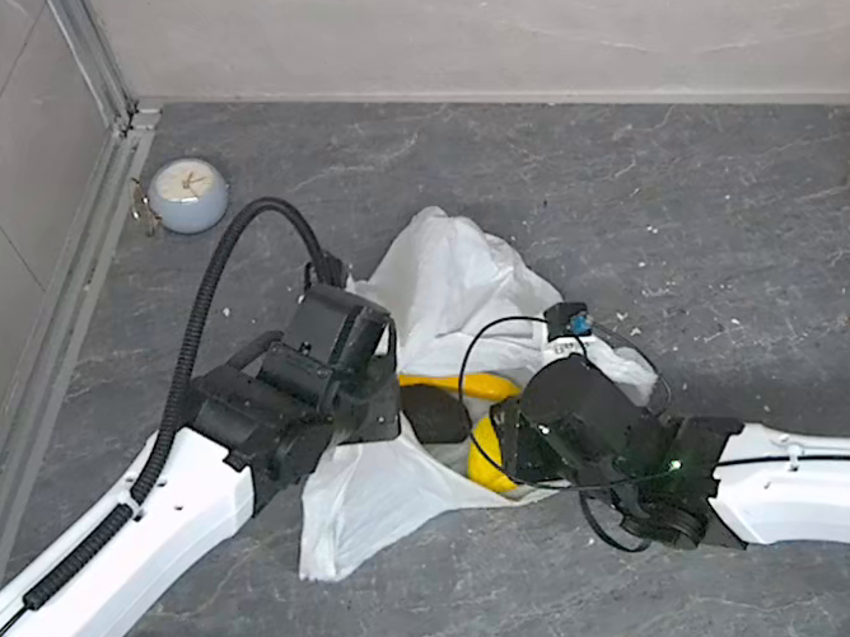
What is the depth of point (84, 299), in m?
1.060
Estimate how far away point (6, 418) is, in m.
1.004
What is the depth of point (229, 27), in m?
1.165
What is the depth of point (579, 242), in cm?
109.0
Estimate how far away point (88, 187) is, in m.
1.209
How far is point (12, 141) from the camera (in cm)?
101.2
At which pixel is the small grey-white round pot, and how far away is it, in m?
(183, 193), 1.081 m
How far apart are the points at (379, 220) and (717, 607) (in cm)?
55.3
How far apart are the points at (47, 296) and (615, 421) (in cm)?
77.5
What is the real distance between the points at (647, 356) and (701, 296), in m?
0.103
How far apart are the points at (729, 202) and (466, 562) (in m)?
0.519
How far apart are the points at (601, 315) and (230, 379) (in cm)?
51.9
